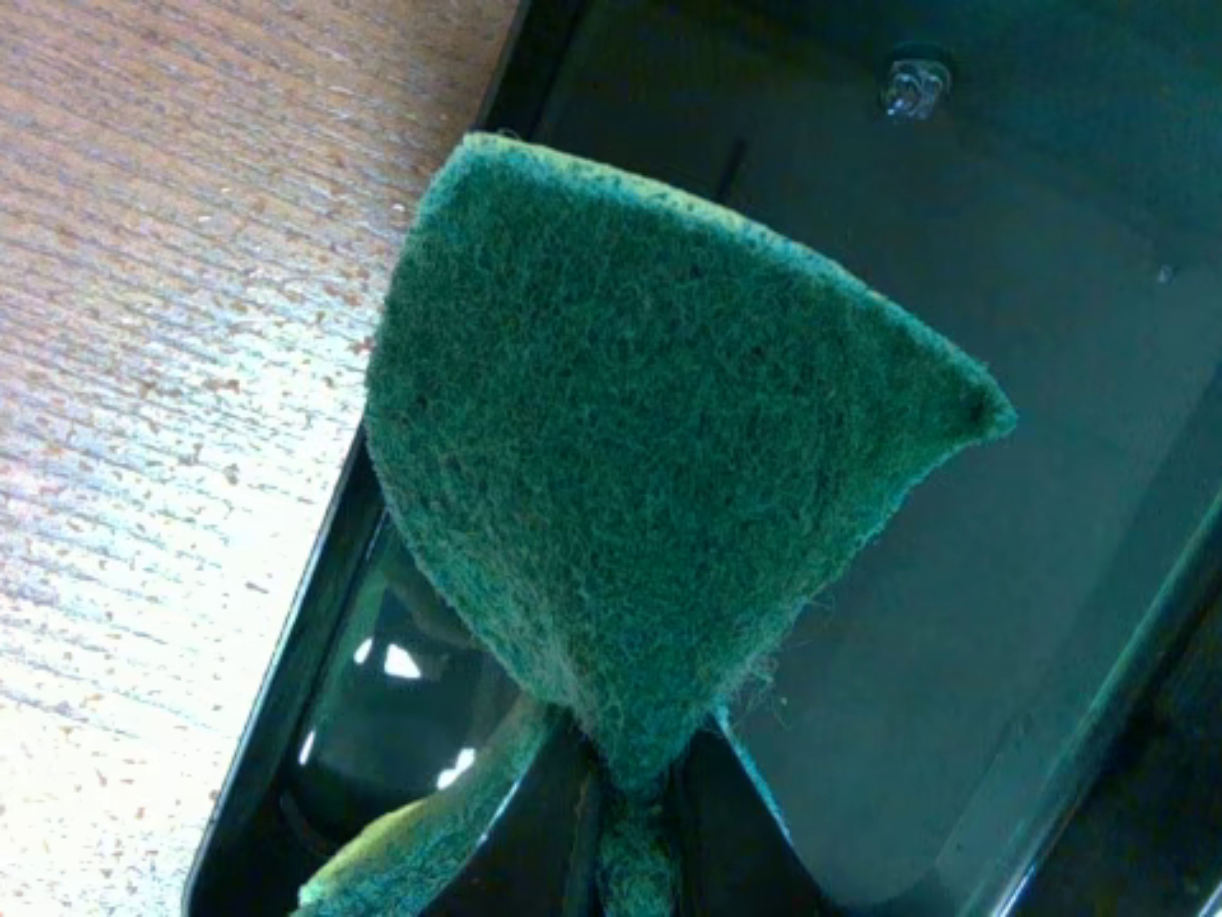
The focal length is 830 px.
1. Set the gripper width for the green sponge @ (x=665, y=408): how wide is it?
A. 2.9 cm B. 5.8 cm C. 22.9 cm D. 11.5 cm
B.
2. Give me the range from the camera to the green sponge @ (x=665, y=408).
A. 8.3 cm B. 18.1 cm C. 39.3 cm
A.
